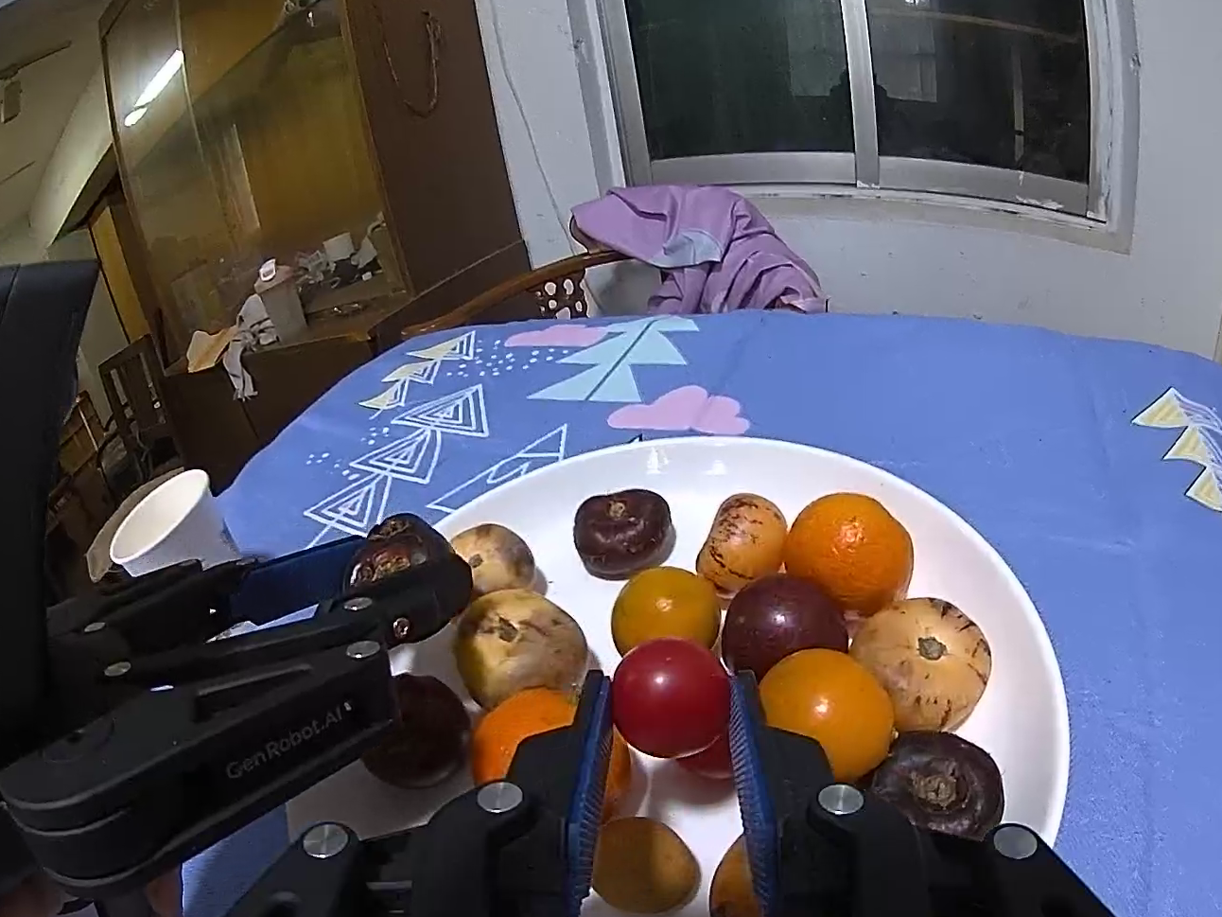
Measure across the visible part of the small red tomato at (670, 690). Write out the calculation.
Real size ≈ 2.5 cm
Edges: (670, 638), (670, 758)
Size in the image = 758 − 638 = 120 px
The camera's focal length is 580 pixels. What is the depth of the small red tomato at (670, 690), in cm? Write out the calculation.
Distance = focal length × real size / size in the image = 580 × 2.5 / 120 = 12.1 cm
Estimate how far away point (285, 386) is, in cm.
103.3
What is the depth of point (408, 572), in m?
0.150
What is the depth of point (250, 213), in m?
1.201
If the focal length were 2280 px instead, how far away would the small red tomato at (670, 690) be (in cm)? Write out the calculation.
Distance = focal length × real size / size in the image = 2280 × 2.5 / 120 = 47.5 cm
